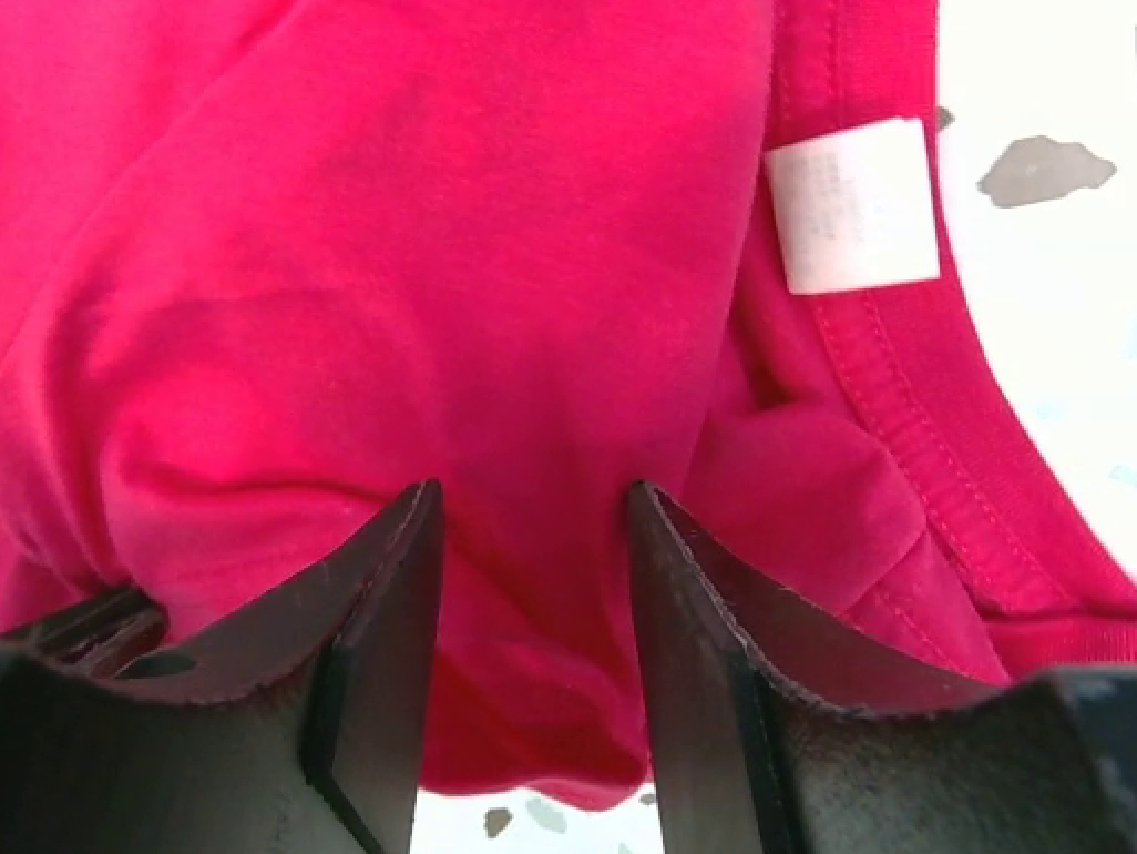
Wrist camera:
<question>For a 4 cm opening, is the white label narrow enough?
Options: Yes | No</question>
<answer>Yes</answer>
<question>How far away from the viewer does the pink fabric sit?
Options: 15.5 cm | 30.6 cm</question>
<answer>15.5 cm</answer>
